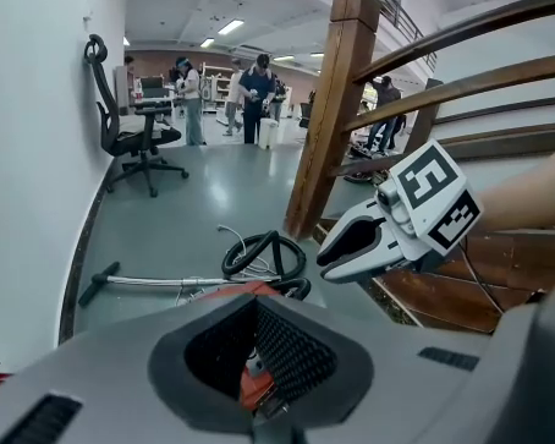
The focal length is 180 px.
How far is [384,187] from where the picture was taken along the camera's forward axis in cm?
19.7

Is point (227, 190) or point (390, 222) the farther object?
point (227, 190)

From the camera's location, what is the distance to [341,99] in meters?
0.665

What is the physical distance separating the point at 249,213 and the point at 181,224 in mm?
470

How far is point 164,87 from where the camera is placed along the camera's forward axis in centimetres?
337.6

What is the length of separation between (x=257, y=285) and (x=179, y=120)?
17.786ft

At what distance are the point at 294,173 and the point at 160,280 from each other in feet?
5.653

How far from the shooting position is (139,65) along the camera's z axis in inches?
137.16

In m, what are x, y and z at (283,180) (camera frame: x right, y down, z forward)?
(0.059, -0.416, 1.820)

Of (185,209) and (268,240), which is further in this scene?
(185,209)

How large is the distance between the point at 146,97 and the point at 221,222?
4.640m

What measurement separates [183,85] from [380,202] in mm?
3198

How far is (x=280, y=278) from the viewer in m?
0.859

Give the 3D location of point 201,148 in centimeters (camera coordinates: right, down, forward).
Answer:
(-101.0, -98.1, 221.2)

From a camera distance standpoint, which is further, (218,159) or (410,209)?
(218,159)

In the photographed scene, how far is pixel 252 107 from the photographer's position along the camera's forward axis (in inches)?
93.01

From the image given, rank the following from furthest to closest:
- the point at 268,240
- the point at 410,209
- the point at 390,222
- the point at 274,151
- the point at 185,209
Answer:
the point at 274,151
the point at 185,209
the point at 268,240
the point at 390,222
the point at 410,209

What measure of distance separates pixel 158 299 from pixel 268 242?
1.758 ft

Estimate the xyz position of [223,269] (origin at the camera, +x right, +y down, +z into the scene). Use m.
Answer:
(-0.227, 0.205, 0.751)

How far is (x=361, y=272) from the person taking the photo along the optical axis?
0.672 ft

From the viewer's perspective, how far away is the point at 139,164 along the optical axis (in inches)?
47.63

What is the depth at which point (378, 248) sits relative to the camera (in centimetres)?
19.8

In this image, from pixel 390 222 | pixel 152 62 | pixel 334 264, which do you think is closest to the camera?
pixel 390 222
